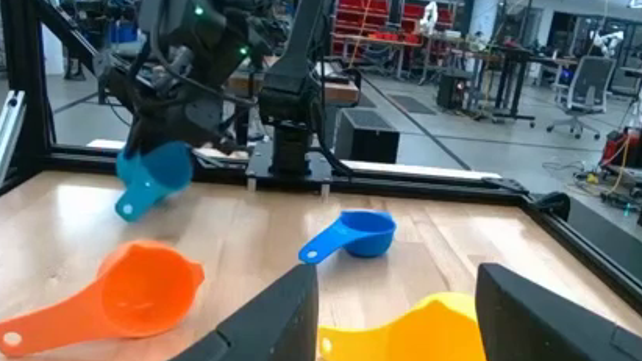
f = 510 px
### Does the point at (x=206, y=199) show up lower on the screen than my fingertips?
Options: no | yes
no

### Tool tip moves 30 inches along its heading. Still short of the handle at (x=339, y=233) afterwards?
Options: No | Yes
No

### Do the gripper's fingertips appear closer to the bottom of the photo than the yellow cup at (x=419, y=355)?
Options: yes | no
no

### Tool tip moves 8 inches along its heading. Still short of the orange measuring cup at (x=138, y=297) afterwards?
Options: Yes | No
Yes

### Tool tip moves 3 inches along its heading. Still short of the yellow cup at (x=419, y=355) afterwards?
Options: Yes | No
Yes

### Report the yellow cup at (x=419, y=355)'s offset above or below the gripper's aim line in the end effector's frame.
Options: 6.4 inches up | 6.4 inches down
6.4 inches down

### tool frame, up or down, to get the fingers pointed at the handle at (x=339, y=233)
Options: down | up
down

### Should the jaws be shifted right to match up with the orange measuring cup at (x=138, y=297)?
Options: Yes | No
No

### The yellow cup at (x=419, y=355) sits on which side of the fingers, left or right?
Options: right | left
right

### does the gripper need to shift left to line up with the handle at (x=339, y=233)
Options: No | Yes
Yes

